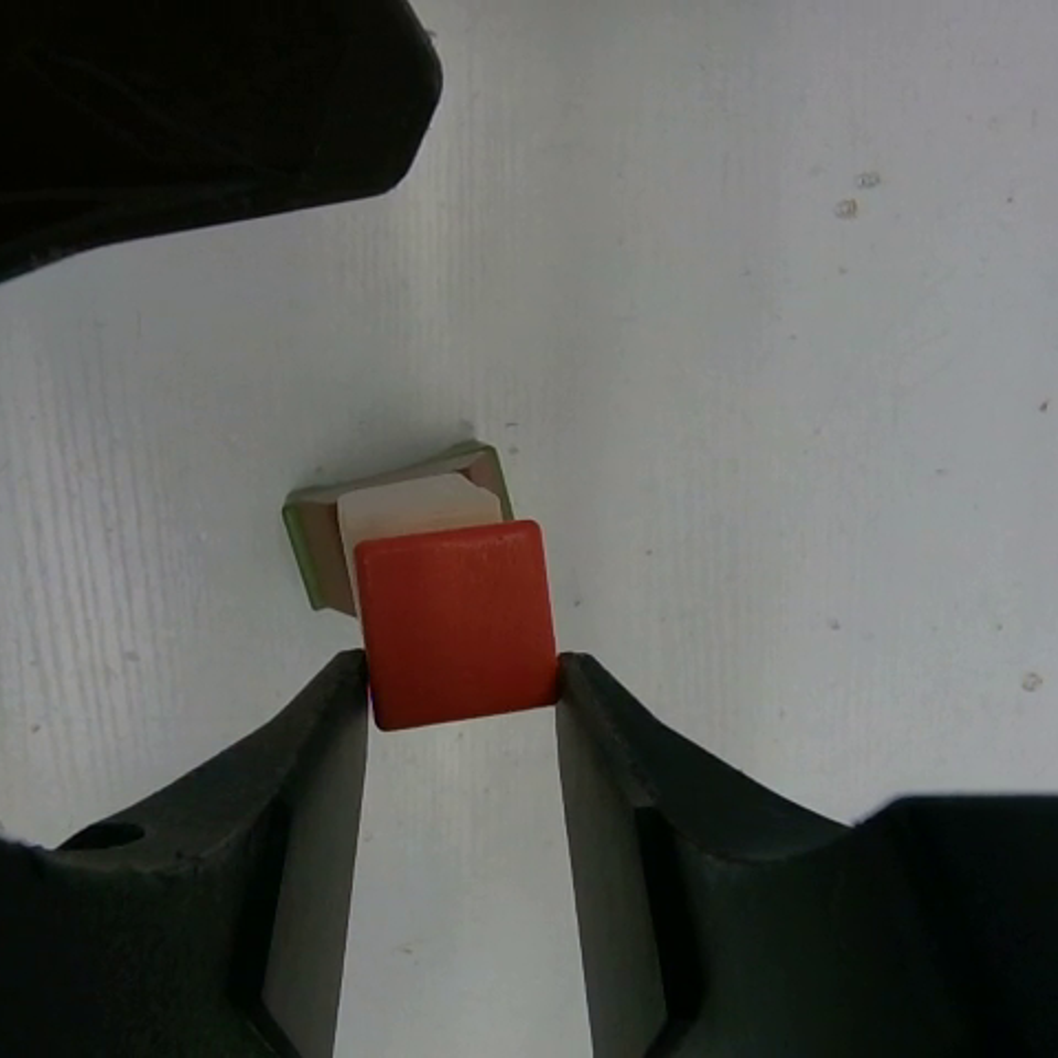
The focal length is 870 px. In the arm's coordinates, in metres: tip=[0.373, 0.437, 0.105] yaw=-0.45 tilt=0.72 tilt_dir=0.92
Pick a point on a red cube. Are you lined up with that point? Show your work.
Red cube: pixel (455, 618)
Going straight down, the gripper lands at: (468, 647)
Gap right in the image ≈ -0.004 m
Gap up in the image ≈ 0.008 m
Image right, in the arm's axes = (cos(yaw), sin(yaw)) = (cos(-0.45), sin(-0.45)) = (0.900, -0.435)
Image up, in the arm's axes = (-sin(yaw), cos(yaw)) = (0.435, 0.900)
Move = gap right × image right + gap up × image up = -0.004 × (0.900, -0.435) + 0.008 × (0.435, 0.900) = (0.000, 0.009) m
Target = tip + move = (0.373, 0.437) + (0.000, 0.009) = (0.373, 0.446) m
Length of the move = √(0.000² + 0.009²) = 0.009 m
Lined up (within 0.02 m)? 0.009 < 0.02, so yes
